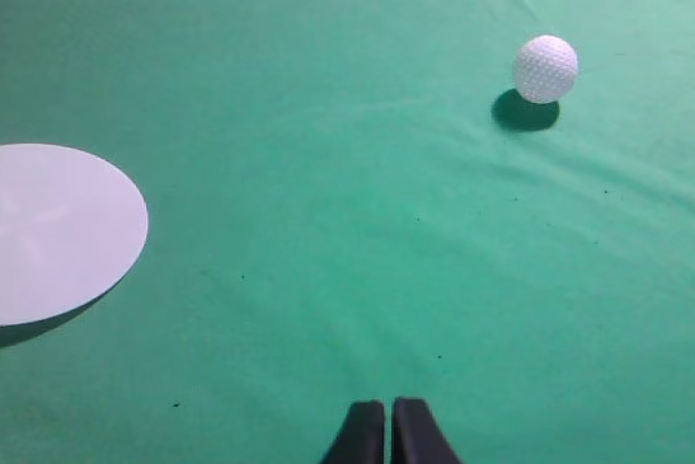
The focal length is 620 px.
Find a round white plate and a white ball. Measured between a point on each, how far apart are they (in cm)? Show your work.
Round white plate: pixel (60, 216), depth ≈ 32.0 cm
White ball: pixel (546, 70), depth ≈ 37.8 cm
Offset in the image plane ≈ 27.9 cm
Depth offset = 37.8 - 32.0 = 5.8 cm
Total distance = √(offset in the image plane² + depth offset²) = √(27.9² + 5.8²) = 28.5 cm
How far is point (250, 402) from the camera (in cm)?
27.2
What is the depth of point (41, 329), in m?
0.29
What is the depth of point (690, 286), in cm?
32.2
